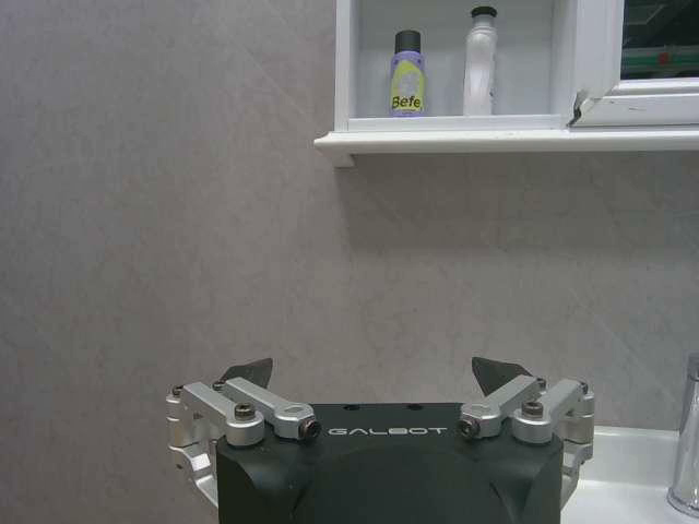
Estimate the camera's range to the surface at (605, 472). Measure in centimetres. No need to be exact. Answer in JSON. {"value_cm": 57}
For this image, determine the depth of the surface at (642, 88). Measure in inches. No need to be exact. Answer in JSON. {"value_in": 18}
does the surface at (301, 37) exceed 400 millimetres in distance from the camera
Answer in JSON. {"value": true}
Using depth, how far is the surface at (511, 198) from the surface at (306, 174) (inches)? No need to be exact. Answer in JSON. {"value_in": 12}
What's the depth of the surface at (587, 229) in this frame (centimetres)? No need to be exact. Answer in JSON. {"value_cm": 59}
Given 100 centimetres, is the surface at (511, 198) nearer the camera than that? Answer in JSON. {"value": true}
